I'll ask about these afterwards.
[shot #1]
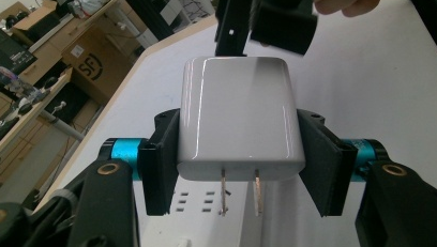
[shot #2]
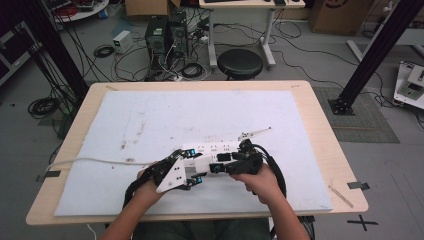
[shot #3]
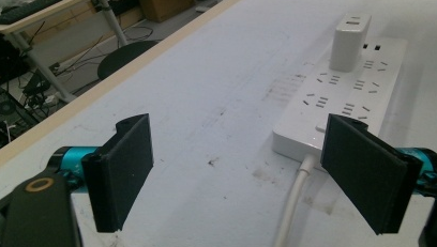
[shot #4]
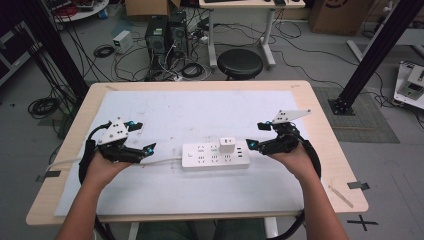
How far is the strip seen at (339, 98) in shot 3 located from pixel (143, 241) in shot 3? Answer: about 23.4 centimeters
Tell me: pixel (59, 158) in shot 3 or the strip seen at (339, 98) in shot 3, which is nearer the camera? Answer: pixel (59, 158) in shot 3
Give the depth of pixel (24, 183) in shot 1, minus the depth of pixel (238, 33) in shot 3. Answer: 98.2 centimeters
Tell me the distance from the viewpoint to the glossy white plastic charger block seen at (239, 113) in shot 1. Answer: about 9.3 centimeters
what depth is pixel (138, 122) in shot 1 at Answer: about 37.9 centimeters
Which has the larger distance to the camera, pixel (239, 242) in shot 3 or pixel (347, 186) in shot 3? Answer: pixel (239, 242) in shot 3
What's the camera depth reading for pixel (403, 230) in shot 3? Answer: about 17.5 centimeters
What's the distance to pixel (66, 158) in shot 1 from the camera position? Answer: about 210.2 centimeters
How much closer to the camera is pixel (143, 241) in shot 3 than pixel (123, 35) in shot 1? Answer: 236.8 centimeters
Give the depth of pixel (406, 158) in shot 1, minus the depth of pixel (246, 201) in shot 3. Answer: -6.3 centimeters
